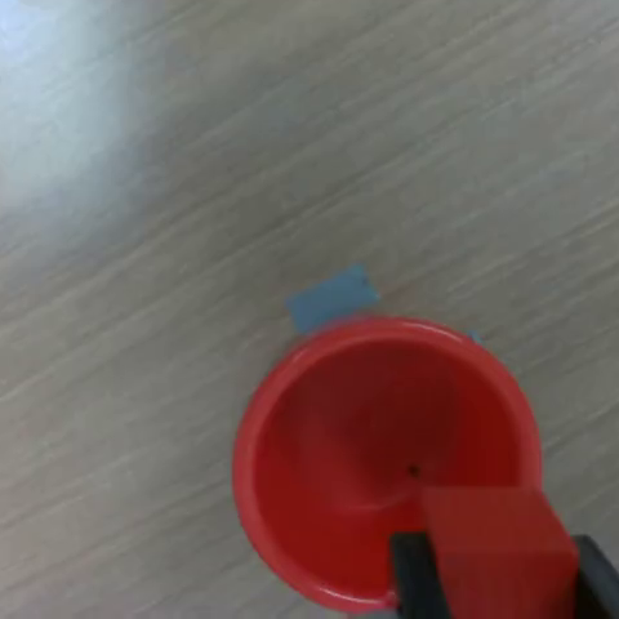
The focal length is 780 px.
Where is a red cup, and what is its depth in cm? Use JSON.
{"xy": [382, 409], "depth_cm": 31.0}
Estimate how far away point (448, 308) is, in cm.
31.2
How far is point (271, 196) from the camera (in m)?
0.30
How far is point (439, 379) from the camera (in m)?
0.31
